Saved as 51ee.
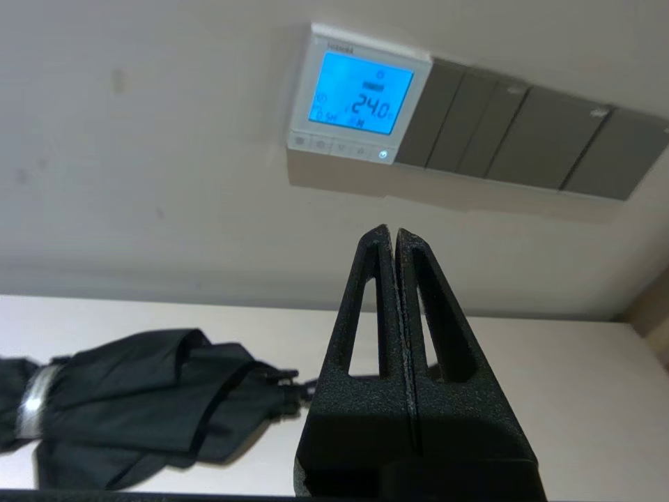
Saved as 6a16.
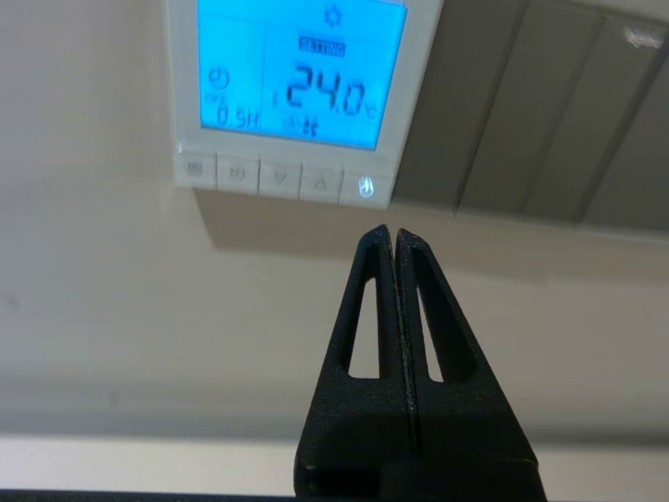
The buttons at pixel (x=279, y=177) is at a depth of 6.9 inches.
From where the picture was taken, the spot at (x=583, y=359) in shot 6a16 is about 11.0 inches away.
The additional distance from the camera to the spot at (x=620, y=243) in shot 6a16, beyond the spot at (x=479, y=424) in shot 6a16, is 6.0 inches.
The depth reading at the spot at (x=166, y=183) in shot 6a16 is 7.5 inches.
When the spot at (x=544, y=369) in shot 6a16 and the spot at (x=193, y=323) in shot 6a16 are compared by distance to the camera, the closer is the spot at (x=193, y=323) in shot 6a16.
